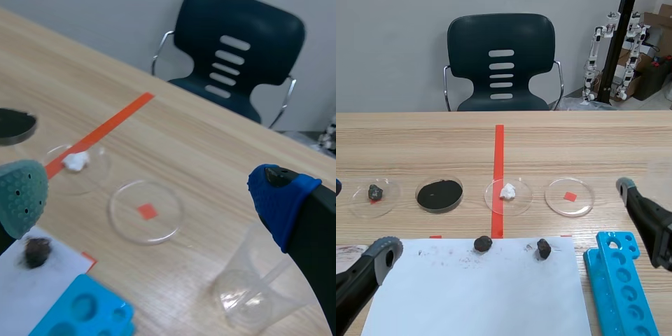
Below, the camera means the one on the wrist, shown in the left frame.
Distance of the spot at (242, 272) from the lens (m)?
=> 0.228 m
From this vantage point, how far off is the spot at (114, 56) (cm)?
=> 121.7 cm
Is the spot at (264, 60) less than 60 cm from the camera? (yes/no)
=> No
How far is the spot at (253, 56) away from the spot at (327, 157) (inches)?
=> 24.6 in
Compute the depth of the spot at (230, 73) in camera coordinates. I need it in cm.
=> 107.6 cm
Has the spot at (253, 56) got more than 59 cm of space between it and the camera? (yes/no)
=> Yes
